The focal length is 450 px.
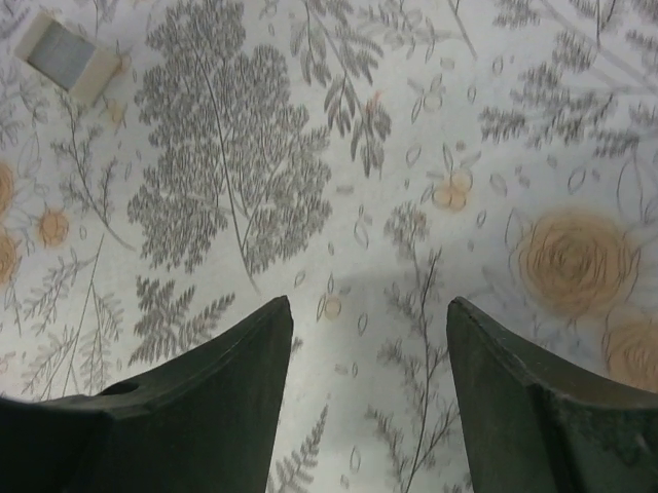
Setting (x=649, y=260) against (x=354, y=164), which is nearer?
(x=649, y=260)

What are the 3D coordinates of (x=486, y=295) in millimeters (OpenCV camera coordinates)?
(59, 18, 161)

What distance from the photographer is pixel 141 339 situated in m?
0.21

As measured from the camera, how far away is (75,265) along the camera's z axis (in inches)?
9.24

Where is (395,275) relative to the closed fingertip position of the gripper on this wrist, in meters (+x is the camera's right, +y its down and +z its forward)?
(0.013, -0.008, 0.026)

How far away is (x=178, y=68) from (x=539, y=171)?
0.18 meters

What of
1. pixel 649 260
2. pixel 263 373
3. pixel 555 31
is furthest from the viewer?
pixel 555 31

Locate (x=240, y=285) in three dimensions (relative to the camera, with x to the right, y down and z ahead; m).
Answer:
(-0.038, 0.017, 0.199)

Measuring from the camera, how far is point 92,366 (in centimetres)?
22.0

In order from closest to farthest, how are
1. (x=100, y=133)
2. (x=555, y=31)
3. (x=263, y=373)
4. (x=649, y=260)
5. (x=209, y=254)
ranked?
1. (x=263, y=373)
2. (x=649, y=260)
3. (x=555, y=31)
4. (x=209, y=254)
5. (x=100, y=133)

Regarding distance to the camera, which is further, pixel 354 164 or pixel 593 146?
pixel 354 164

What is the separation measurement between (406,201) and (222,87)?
0.11 meters

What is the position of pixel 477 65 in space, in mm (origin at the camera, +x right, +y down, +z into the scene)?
(61, -75, 178)

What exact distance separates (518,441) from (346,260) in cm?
11.6

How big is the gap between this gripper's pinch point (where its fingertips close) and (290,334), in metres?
0.03

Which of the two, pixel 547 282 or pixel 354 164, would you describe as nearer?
pixel 547 282

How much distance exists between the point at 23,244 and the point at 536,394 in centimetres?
26.8

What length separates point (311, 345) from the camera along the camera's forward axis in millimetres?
182

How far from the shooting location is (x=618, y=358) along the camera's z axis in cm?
14.2

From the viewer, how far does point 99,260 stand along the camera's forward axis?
0.23m

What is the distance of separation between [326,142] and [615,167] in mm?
115

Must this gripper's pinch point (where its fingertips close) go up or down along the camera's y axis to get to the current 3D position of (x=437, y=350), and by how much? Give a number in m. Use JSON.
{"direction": "down", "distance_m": 0.019}

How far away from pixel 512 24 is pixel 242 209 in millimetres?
139

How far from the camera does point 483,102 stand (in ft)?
0.57

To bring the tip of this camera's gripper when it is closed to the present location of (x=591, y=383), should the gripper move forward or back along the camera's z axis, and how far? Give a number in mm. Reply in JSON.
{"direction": "back", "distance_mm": 76}

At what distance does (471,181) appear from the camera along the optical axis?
0.559ft

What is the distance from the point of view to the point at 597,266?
14.9 cm
